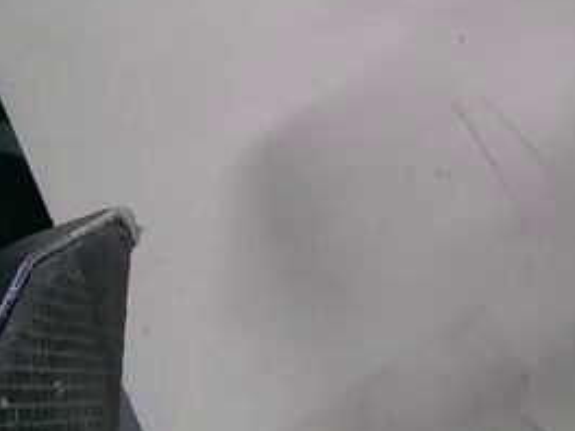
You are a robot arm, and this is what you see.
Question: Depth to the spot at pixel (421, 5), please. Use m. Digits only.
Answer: 0.135

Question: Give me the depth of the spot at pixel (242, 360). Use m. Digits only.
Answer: 0.135

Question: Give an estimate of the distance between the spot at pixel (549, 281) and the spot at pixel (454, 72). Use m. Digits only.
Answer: 0.035

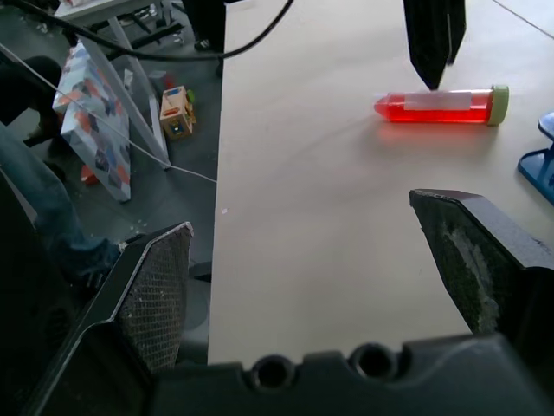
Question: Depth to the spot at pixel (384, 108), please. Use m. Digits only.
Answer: 0.328

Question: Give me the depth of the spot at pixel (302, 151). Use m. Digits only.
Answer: 0.342

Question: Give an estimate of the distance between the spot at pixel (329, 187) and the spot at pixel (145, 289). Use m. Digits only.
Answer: 0.247

